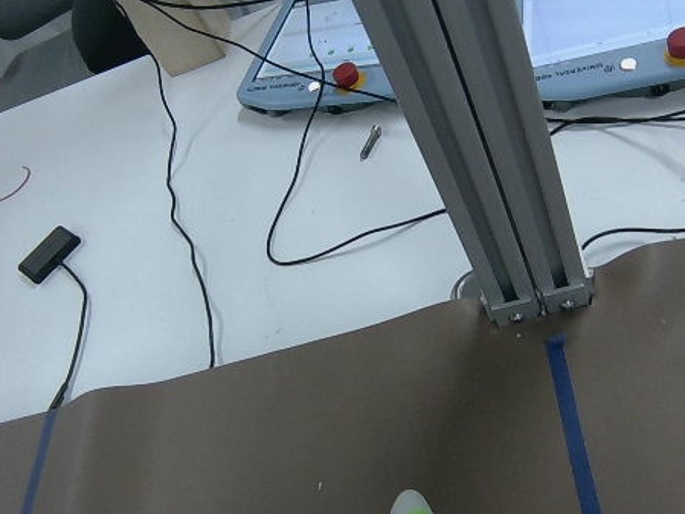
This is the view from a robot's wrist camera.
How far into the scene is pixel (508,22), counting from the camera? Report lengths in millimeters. 290
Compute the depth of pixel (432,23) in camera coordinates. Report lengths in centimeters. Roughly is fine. 29
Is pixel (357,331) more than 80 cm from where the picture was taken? No
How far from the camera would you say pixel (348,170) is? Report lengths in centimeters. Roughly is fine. 78
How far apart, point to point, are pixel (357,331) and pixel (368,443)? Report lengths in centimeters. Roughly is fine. 9
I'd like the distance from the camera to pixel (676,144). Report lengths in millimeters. 621
